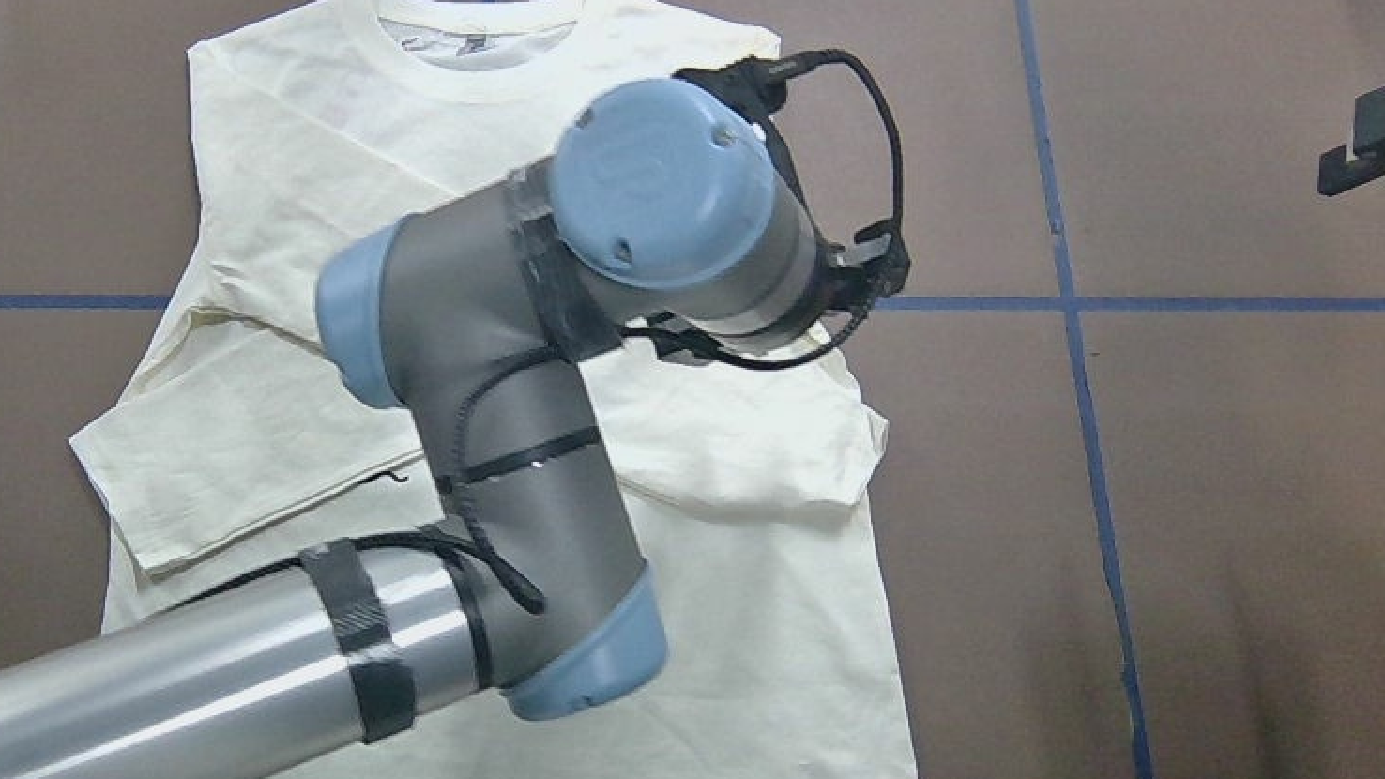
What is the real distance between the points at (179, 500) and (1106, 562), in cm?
59.2
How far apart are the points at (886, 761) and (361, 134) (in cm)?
55.3
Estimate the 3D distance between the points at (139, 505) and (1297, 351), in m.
0.78
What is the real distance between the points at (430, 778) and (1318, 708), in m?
0.54
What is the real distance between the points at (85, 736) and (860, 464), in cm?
54.2
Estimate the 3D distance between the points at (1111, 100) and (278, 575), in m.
0.77
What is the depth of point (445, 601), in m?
0.51
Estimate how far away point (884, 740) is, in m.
0.79
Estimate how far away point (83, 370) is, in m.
0.88
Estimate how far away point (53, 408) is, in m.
0.86
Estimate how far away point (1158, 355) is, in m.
0.89
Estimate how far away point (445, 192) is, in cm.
92.7
